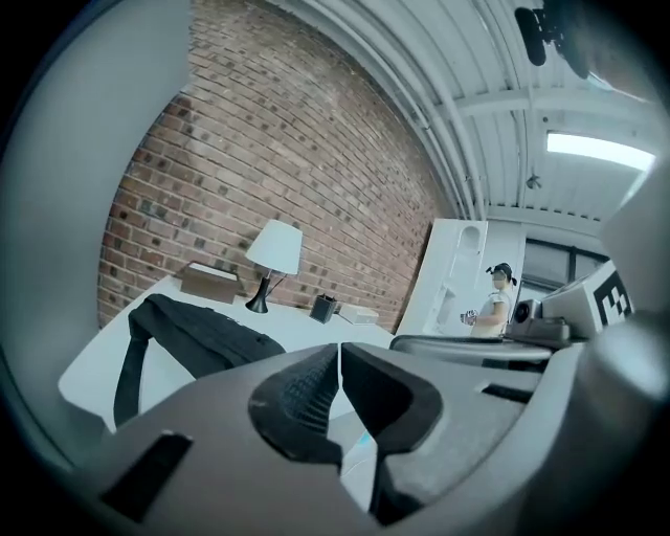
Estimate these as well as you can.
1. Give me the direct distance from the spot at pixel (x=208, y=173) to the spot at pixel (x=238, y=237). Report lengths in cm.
Around 30.0 cm.
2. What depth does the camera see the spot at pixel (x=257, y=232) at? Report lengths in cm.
Around 66.1 cm.
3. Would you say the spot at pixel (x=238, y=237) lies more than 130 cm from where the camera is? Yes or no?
No.
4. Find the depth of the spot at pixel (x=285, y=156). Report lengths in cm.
Around 64.8 cm.
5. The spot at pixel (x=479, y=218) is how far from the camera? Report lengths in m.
Around 1.891 m.
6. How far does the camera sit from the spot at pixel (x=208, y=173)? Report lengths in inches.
Around 19.1 in.
